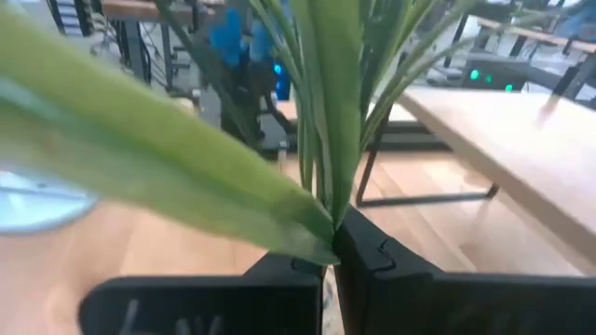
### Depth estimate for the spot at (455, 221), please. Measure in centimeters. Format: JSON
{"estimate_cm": 36.2}

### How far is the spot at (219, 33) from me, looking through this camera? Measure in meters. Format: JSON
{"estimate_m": 0.339}

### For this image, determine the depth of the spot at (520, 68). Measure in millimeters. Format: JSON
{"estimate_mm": 2839}

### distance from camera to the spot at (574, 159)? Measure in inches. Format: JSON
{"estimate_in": 7.6}

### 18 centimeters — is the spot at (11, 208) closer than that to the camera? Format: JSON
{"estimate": false}

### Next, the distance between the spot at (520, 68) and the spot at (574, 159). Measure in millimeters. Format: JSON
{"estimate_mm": 3406}

